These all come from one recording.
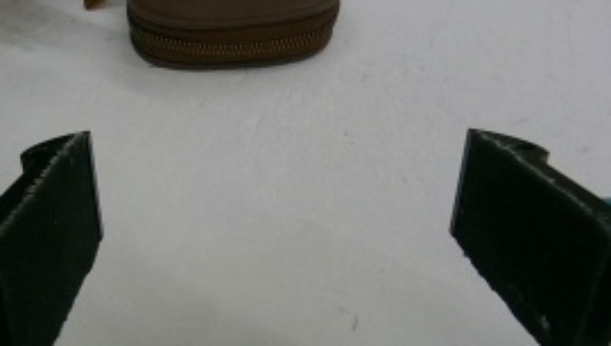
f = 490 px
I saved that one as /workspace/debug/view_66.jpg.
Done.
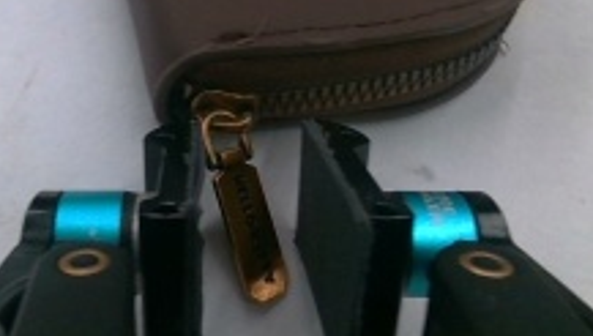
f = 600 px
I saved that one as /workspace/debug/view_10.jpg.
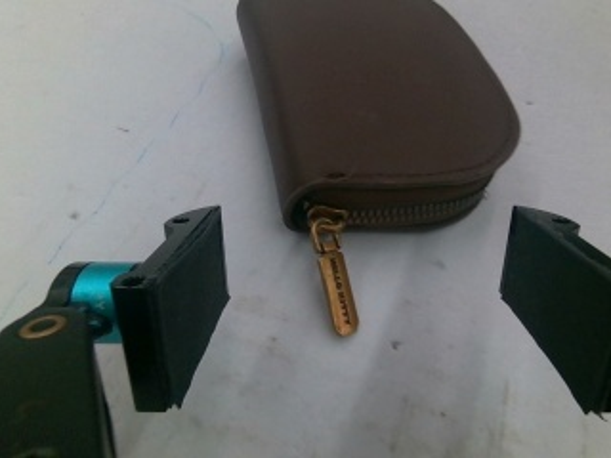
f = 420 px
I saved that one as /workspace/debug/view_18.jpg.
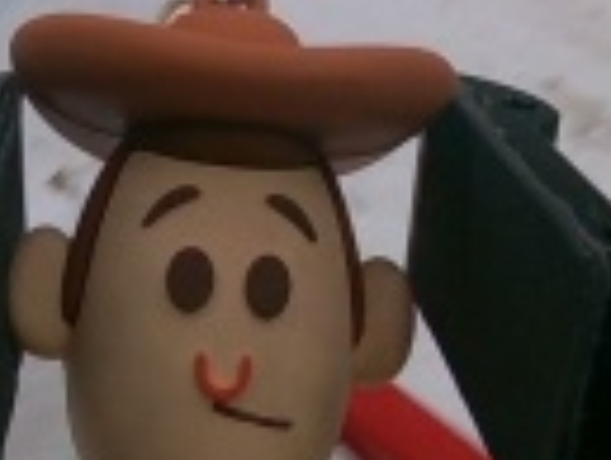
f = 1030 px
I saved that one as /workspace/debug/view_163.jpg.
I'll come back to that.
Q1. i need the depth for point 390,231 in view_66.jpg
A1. 17.9 cm.

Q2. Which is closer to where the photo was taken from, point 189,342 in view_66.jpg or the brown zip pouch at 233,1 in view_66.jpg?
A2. Point 189,342 in view_66.jpg.

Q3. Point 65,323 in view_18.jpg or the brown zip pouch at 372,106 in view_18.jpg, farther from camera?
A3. The brown zip pouch at 372,106 in view_18.jpg.

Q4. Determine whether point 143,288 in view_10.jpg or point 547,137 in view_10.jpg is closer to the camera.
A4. Point 143,288 in view_10.jpg.

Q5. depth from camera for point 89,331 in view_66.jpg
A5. 14.0 cm.

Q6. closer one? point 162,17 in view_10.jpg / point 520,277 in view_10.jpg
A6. Point 520,277 in view_10.jpg.

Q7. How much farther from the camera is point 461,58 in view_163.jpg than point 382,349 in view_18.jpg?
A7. 12.4 cm.

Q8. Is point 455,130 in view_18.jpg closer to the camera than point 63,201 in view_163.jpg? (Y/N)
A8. Y.

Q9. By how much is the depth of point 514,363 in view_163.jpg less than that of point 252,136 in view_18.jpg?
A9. 6.4 cm.

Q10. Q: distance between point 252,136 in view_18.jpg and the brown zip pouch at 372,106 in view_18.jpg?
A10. 4.9 cm.

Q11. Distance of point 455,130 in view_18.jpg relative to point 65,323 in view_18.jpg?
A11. 11.6 cm.

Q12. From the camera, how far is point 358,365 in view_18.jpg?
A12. 11.6 cm.

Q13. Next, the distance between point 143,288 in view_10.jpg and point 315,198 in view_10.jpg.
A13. 2.9 cm.

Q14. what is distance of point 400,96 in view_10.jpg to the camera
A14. 11.7 cm.

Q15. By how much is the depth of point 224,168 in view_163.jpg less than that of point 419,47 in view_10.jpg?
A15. 2.2 cm.

